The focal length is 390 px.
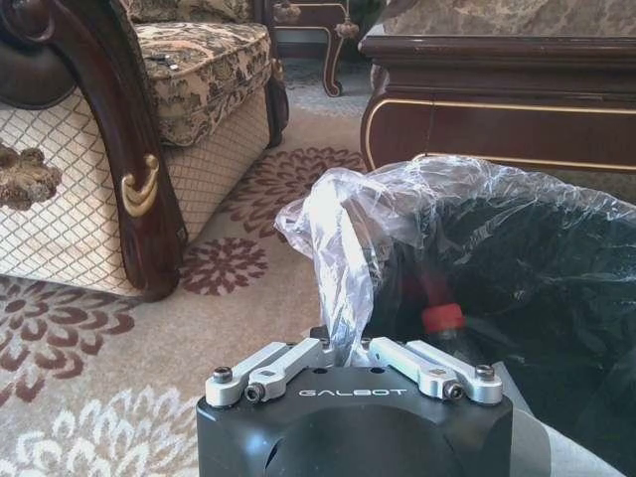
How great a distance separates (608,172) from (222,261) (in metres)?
0.82

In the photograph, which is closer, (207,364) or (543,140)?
(543,140)

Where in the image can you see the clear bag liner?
(338,229)

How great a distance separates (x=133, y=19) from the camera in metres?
1.19

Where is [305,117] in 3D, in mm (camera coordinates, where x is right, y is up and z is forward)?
(-62, 560, 1744)

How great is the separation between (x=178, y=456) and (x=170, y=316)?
30.9 cm

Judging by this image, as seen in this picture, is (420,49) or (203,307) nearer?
(420,49)

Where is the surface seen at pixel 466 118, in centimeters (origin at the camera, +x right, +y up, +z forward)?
(24.7, 21.0, 65.7)

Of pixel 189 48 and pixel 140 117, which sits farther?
pixel 189 48

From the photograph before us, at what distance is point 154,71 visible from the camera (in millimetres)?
749

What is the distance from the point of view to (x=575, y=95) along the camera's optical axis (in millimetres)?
601

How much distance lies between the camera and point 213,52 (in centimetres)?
87.2

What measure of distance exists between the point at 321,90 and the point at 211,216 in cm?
118.4

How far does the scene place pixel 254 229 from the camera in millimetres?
1087

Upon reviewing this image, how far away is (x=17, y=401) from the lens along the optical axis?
69.1 cm

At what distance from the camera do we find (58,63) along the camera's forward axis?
1.806 ft

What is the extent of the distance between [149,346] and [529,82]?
824 mm

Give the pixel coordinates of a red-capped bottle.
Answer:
(442, 318)

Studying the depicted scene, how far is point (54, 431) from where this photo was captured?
0.65m
